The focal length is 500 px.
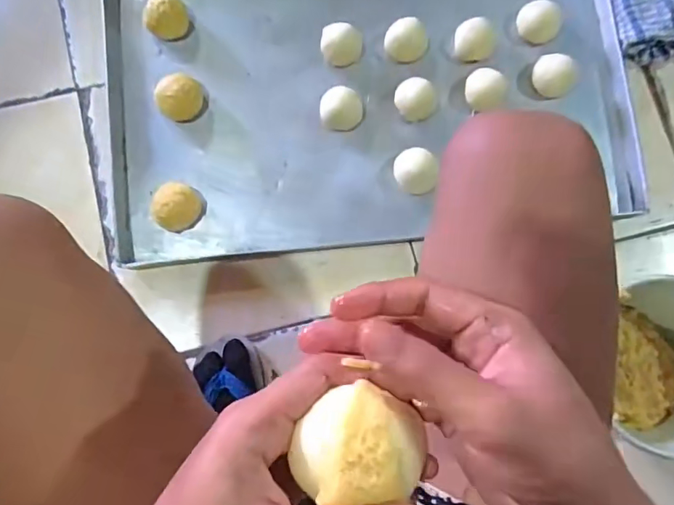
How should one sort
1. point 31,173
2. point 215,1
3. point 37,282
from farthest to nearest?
point 215,1
point 31,173
point 37,282

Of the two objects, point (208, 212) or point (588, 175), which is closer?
point (588, 175)

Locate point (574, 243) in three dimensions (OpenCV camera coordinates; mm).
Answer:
(147, -6, 307)

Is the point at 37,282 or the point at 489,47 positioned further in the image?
the point at 489,47

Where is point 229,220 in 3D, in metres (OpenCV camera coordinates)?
(-0.149, -0.045, 0.689)

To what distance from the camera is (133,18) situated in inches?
29.25

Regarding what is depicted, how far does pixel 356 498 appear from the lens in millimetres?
183

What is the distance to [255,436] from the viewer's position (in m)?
0.193

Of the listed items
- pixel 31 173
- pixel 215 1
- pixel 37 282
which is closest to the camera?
pixel 37 282

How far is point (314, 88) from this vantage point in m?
0.715

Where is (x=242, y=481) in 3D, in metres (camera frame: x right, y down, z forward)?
(-0.035, 0.086, 0.186)

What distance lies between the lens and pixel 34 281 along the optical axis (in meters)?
0.300

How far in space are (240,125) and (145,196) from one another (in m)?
0.166

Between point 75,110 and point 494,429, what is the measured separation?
736 millimetres

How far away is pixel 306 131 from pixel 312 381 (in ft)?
1.791

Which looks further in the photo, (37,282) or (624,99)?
(624,99)

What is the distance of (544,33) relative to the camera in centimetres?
73.7

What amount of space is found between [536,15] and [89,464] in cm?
78.0

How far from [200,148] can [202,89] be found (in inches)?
3.32

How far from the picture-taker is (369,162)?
69.8 centimetres

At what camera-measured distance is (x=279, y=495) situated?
0.628 feet

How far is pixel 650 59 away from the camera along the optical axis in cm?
71.7

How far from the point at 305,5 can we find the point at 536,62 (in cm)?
34.8
